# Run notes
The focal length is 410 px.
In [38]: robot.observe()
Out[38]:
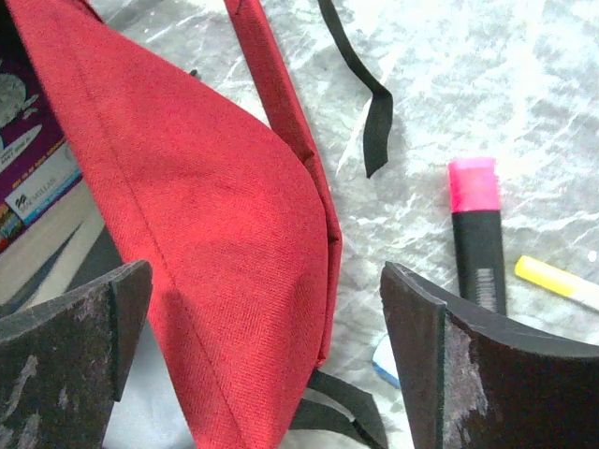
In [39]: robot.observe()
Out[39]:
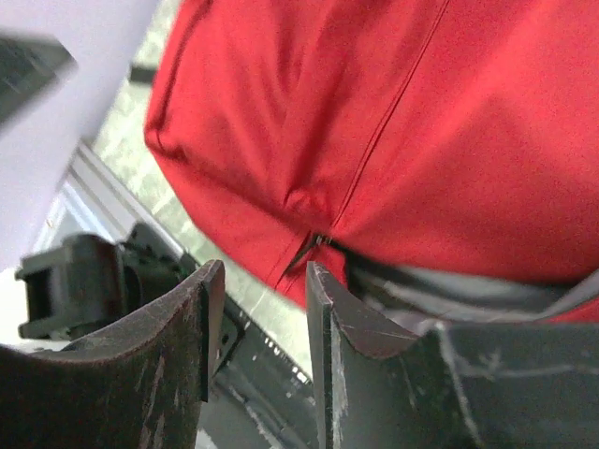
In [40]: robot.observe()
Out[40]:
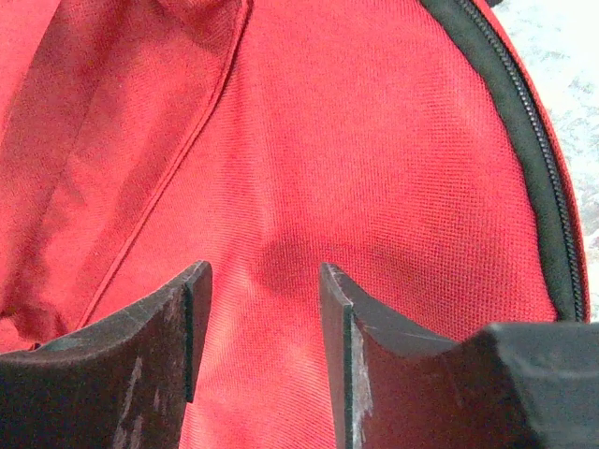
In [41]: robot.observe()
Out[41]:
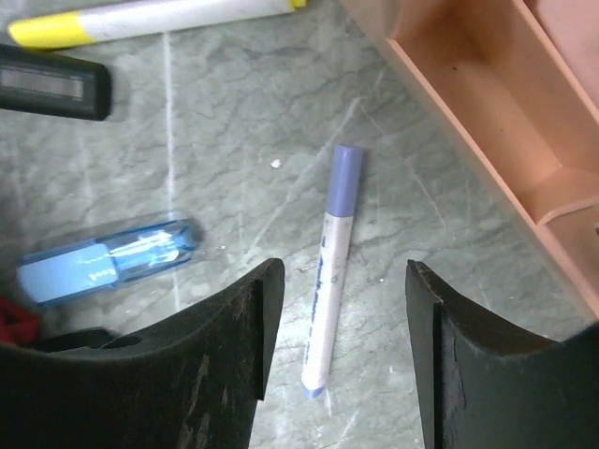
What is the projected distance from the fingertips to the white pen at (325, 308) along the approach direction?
That'd be 1.0 centimetres.
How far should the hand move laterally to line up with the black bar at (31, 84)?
It's 13.1 centimetres to the left.
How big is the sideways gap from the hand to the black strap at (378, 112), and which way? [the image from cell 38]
Maybe 7.0 centimetres to the right.
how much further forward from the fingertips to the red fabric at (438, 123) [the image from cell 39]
10.7 centimetres from the fingertips.
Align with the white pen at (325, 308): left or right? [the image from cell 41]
I'm going with left.
